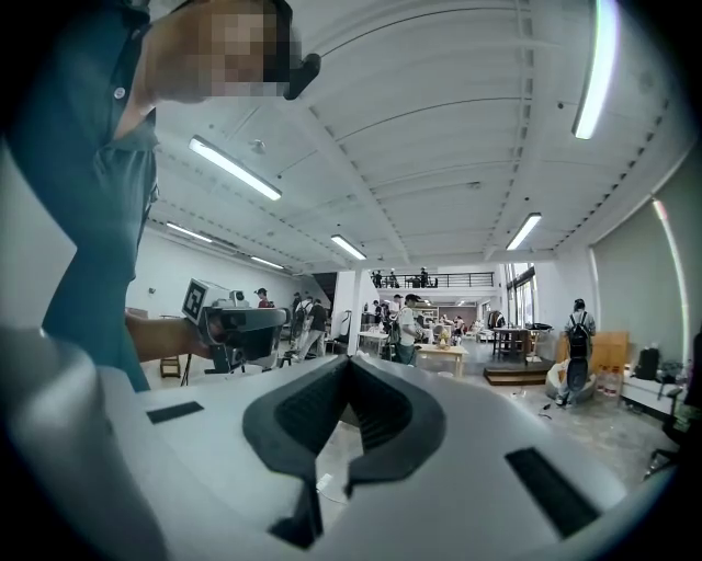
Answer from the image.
Q: Find the distance between the spot at (310, 290) and the camera.
A) 24.80 meters
B) 6.31 meters
C) 12.51 meters
A: B
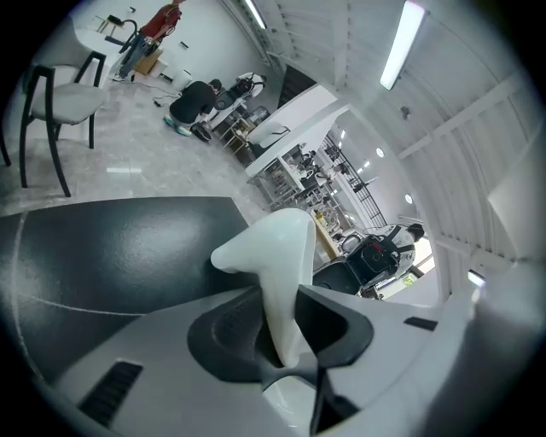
Q: Find the distance between the spot at (298, 101) and the camera.
A) 2.38 meters
B) 3.38 meters
A: A
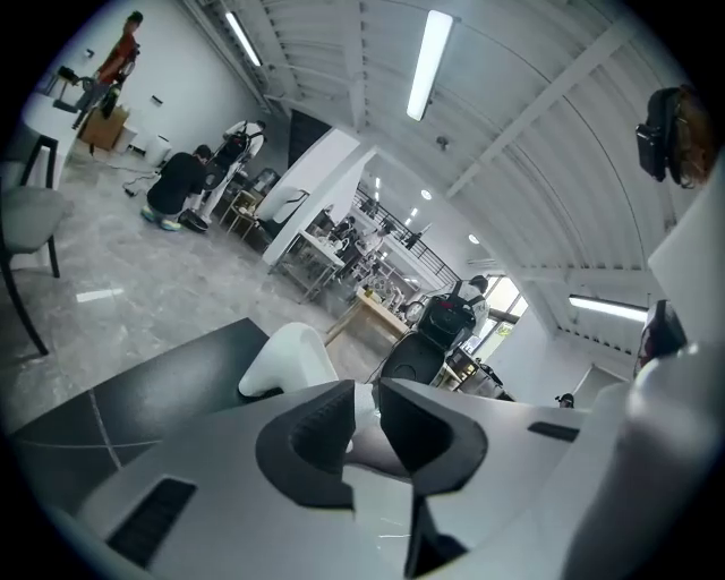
Q: Find the distance between the spot at (254, 229) and the camera.
A) 2.51 meters
B) 1.45 meters
A: A
